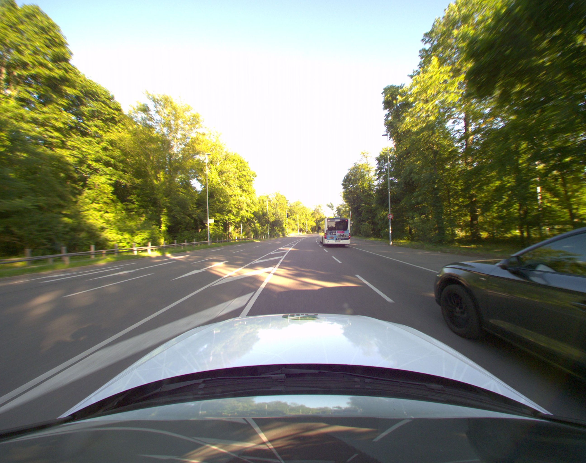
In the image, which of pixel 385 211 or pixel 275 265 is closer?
pixel 275 265

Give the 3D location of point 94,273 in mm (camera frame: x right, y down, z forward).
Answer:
(-8918, 1874, 9640)

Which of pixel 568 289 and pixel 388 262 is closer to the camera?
pixel 568 289

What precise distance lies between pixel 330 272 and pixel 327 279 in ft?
5.04

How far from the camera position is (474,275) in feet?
9.70

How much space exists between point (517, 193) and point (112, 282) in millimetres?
20037

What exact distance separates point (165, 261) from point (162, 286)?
24.6 feet

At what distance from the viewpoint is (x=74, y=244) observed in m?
16.2

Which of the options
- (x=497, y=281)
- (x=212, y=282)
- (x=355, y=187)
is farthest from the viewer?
(x=355, y=187)

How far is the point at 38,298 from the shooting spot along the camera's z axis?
565 centimetres

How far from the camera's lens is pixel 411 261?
455 inches

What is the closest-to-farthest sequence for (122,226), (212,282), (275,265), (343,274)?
(212,282) < (343,274) < (275,265) < (122,226)

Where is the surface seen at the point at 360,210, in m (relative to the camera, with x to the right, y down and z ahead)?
(13.33, -3.98, 45.79)

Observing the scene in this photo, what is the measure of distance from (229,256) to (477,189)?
18638mm

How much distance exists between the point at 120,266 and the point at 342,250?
1538cm

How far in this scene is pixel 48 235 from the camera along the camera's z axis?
13870 mm

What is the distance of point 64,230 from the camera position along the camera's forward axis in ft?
47.9

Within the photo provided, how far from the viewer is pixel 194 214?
26228 mm

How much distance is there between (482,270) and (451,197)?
70.6 ft

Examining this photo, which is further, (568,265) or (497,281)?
(497,281)

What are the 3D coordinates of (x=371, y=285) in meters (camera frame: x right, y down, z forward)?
(2.16, 1.59, 6.41)

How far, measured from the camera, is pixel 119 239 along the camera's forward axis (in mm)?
19334

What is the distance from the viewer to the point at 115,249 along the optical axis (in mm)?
17449
